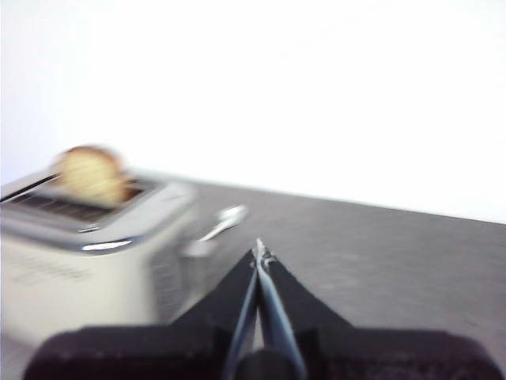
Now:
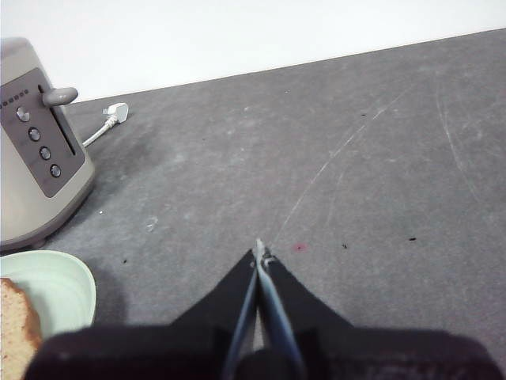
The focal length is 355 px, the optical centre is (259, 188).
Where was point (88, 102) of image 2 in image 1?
[207, 186]
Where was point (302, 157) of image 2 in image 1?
hidden
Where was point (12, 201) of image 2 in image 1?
hidden
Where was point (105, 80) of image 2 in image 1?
[226, 172]
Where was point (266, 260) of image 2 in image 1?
on the gripper
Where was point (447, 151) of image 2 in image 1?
out of view
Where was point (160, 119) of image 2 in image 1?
[264, 238]
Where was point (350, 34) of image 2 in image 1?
[474, 201]
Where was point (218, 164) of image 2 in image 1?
hidden
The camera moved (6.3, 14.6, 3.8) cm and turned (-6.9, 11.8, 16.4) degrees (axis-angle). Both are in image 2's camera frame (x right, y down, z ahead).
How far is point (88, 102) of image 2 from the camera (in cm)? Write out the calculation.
Match in image 1: (207, 186)
Lens distortion: small
Corrected for the turn = (207, 186) rotated by (6.9, -11.8, -16.4) degrees = (125, 169)
Shift in y = 169 - 102 = 67 px
Pixels from centre = 169 - 188 = -19 px
Depth = (focal length * move down - pixels from centre * move ahead) / shift = (355 * 14.6 - (-19) * 3.8) / 67 = (5183 - (-72.2)) / 67 = 5255.2 / 67 = 78.4 cm
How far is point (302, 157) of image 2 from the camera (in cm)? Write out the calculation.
Match in image 1: hidden, so can't triangulate
Estimated depth ~ 42.6 cm
